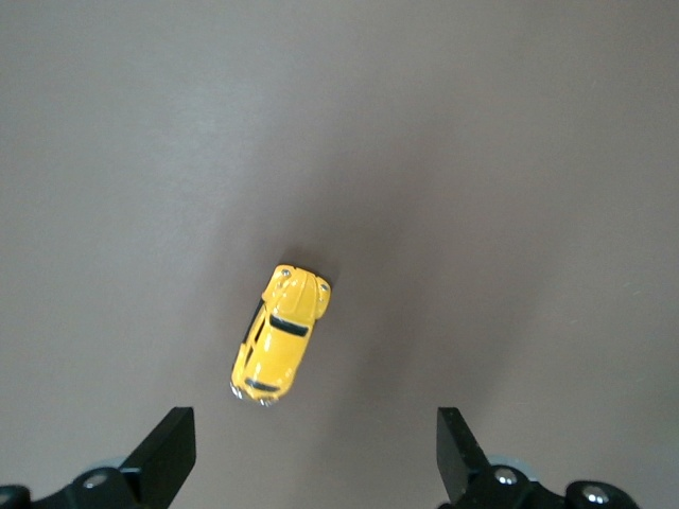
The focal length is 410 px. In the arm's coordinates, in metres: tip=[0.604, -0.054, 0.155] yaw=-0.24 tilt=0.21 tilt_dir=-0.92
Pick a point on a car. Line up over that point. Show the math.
Car: pixel (279, 333)
Where the gripper would land: (297, 303)
Gap right in the image ≈ -0.014 m
Gap up in the image ≈ -0.020 m
Image right, in the arm's axes = (cos(yaw), sin(yaw)) = (cos(-0.24), sin(-0.24)) = (0.971, -0.238)
Image up, in the arm's axes = (-sin(yaw), cos(yaw)) = (0.238, 0.971)
Move = gap right * image right + gap up * image up = -0.014 * (0.971, -0.238) + (-0.020) * (0.238, 0.971) = (-0.018, -0.016) m
Goal = tip + move = (0.604, -0.054) + (-0.018, -0.016) = (0.586, -0.070) m
Length of the move = sqrt((-0.018)^2 + (-0.016)^2) = 0.024 m
Lined up before moving (within 0.02 m)? 0.024 >= 0.02, so no
